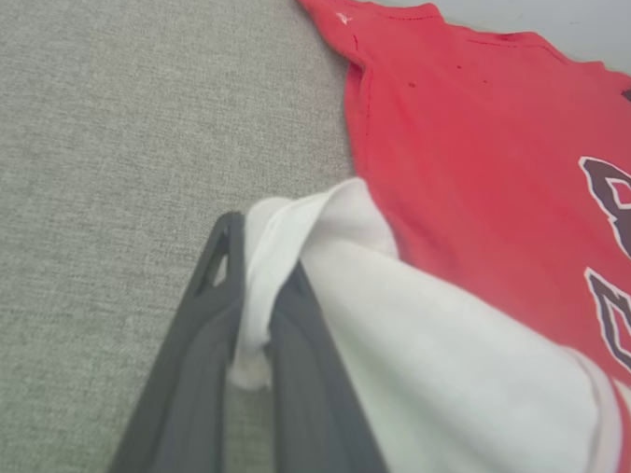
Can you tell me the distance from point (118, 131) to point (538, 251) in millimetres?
179

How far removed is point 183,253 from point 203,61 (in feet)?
0.376

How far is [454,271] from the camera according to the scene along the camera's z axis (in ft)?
0.571

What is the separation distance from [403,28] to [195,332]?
0.291 metres

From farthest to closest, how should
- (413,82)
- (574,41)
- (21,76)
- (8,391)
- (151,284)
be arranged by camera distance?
(574,41) → (413,82) → (21,76) → (151,284) → (8,391)

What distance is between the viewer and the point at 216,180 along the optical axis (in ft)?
0.563

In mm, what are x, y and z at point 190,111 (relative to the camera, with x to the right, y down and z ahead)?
(-54, -54, 190)

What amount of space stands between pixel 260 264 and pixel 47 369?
0.263 feet

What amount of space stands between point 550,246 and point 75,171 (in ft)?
0.636

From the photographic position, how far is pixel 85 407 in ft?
0.386

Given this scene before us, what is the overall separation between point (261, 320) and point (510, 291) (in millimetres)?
133

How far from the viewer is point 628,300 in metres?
0.205

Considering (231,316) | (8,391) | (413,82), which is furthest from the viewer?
(413,82)

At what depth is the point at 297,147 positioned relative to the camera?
0.196 metres

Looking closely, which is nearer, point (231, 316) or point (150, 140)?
point (231, 316)

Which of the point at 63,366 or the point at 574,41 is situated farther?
the point at 574,41

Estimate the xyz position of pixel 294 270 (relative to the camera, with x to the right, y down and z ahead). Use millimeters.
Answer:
(-4, 6, 83)

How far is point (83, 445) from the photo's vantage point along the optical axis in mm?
114

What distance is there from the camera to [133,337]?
0.131 m

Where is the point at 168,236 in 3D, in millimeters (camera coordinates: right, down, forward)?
(-50, 0, 152)

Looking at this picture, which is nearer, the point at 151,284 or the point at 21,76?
the point at 151,284

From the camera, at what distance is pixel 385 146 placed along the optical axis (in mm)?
210

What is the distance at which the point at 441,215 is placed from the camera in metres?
0.193
